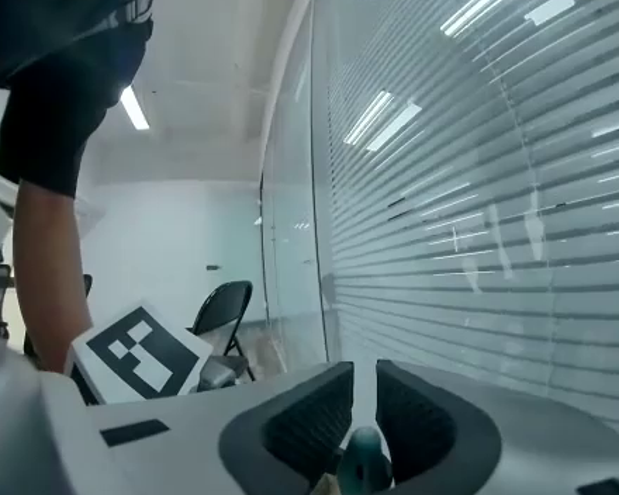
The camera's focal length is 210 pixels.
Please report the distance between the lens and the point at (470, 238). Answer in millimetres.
It's about 194 millimetres away.
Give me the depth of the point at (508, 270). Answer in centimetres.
That's 15 centimetres.
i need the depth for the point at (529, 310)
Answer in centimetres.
The point at (529, 310) sits about 12 centimetres away.
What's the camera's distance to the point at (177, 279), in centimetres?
Close to 341 centimetres.
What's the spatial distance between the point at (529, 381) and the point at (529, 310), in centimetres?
Close to 8 centimetres.
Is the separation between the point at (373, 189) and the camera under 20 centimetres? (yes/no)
no
